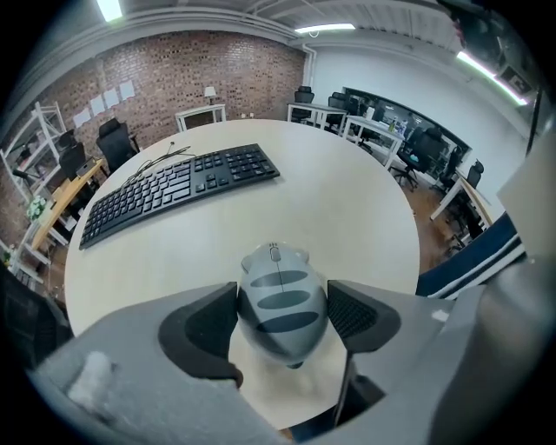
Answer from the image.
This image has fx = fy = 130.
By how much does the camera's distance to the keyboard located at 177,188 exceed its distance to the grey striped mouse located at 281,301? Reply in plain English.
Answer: The depth gap between the grey striped mouse located at 281,301 and the farther keyboard located at 177,188 is 0.127 m.
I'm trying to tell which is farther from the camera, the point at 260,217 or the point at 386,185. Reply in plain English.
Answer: Between the point at 386,185 and the point at 260,217, the one that lies farther from the camera is the point at 386,185.
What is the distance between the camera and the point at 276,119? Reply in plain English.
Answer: Judging by eye, the point at 276,119 is 3.330 m from the camera.
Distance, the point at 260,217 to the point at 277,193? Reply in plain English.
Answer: The distance from the point at 260,217 to the point at 277,193 is 0.058 m.
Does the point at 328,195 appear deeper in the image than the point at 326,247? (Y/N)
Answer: Y
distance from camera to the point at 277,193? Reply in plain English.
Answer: The point at 277,193 appears at a camera distance of 0.212 m.
